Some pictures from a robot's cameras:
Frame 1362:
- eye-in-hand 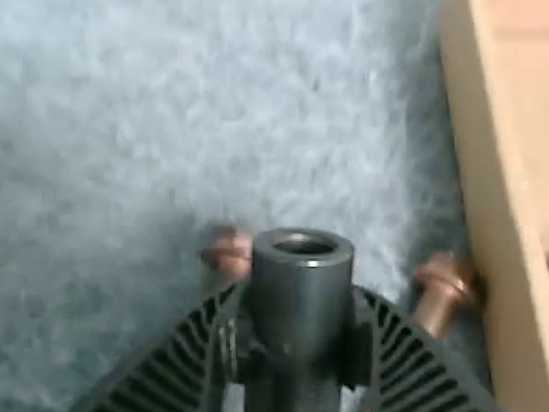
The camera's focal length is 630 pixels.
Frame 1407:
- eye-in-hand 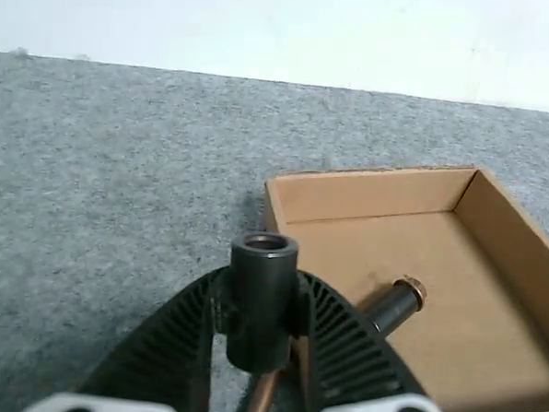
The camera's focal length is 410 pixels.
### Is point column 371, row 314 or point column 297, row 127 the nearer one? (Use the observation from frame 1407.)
point column 371, row 314

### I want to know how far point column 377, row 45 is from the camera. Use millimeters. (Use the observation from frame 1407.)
408 mm

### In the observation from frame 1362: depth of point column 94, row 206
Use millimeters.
188 mm

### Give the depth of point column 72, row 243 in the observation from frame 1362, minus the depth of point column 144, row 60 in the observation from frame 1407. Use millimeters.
-240 mm

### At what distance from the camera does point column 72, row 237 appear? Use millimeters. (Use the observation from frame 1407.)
251 mm

